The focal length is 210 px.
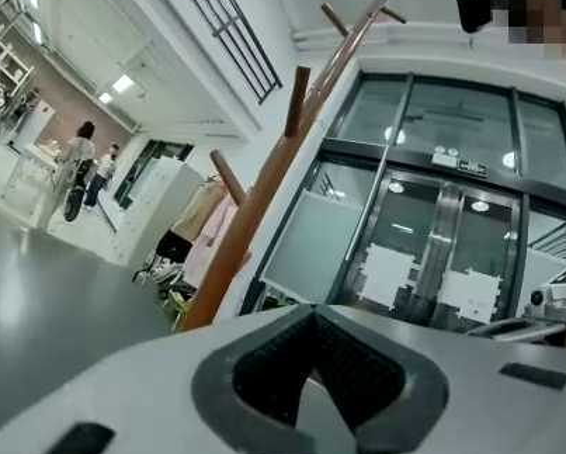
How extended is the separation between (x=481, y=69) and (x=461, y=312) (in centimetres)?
376.1

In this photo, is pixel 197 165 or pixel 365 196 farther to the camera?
pixel 197 165

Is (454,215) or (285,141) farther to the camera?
(454,215)

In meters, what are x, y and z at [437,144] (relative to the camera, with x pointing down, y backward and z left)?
(-1.158, -2.398, -2.192)

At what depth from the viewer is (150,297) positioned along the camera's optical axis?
2196 millimetres

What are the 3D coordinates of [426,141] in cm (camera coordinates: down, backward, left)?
(-121.9, -248.2, -205.8)

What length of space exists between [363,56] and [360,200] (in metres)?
2.976

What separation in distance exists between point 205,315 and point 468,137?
365.8cm

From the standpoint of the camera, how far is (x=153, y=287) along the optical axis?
2274 mm

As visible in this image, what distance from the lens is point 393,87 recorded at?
3.038m

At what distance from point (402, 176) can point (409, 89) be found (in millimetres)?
1849

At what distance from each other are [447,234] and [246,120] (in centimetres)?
331.1

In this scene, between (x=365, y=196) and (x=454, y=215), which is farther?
(x=365, y=196)

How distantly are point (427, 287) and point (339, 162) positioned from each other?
2.033 metres

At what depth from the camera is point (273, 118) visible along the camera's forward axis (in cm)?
339.0

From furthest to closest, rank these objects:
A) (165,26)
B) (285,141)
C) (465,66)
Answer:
(465,66)
(165,26)
(285,141)

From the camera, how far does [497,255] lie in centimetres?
159.8

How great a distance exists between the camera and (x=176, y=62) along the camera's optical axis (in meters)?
2.248

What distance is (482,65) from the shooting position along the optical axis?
1919 mm

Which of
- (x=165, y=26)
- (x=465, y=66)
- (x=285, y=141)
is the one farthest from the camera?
(x=465, y=66)

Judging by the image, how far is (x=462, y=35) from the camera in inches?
72.82

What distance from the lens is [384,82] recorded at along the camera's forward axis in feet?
10.459

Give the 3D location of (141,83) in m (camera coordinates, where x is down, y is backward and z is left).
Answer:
(-2.916, -3.555, 3.128)
